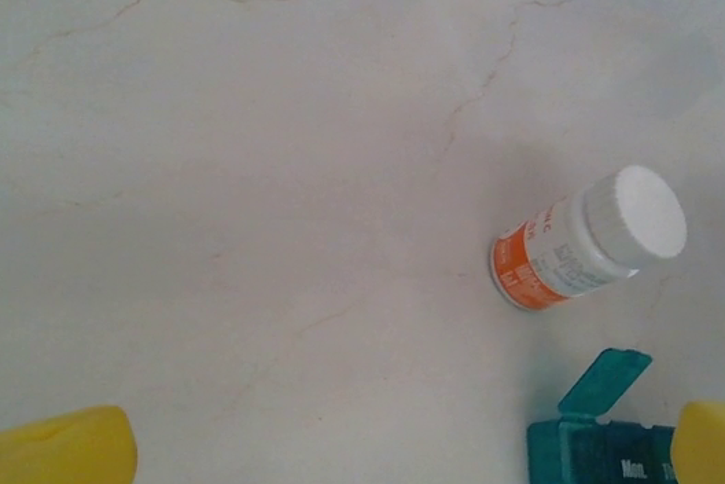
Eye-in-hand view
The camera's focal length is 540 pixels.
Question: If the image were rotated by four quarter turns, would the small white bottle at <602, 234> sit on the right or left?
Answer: Right

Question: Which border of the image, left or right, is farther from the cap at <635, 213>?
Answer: Left

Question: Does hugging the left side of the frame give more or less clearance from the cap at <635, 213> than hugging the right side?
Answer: More

